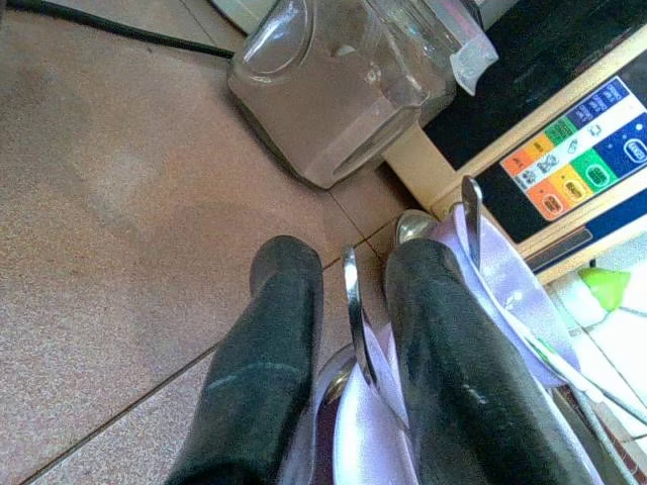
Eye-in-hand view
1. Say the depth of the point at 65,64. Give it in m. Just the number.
0.204
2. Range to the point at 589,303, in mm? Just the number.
403
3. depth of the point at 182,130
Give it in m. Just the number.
0.239
